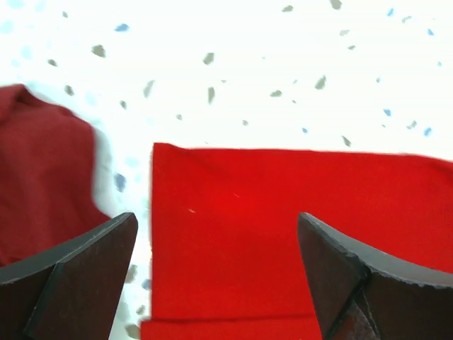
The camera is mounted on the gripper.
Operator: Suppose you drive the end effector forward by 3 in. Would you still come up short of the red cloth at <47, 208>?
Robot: No.
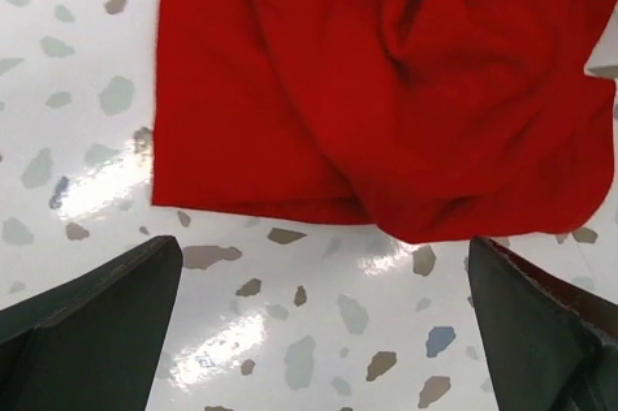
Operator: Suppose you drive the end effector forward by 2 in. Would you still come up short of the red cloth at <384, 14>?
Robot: Yes.
